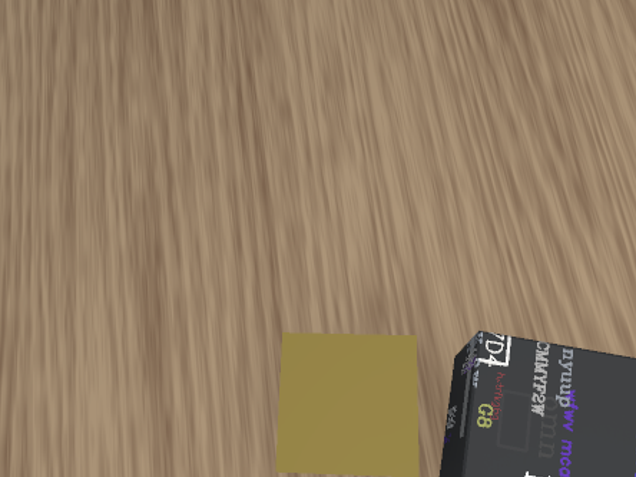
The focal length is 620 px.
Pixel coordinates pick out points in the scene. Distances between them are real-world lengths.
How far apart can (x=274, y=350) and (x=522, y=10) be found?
201 mm

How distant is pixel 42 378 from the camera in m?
0.25

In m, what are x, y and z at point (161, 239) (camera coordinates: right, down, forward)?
(-0.069, 0.001, 0.270)

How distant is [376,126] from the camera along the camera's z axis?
286 mm

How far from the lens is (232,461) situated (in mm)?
235

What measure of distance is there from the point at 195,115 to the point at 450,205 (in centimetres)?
12.5

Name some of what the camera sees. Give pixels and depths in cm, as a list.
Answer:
- box (569, 464): 18.4 cm
- block (348, 404): 19.8 cm

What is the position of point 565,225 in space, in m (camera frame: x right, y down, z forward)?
(0.105, -0.005, 0.264)

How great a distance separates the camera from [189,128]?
290mm

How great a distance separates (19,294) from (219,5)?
0.17 metres

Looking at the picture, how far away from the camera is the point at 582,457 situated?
0.18 metres

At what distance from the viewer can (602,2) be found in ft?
1.00

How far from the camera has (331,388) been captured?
0.656 feet

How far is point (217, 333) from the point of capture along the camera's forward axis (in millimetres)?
254
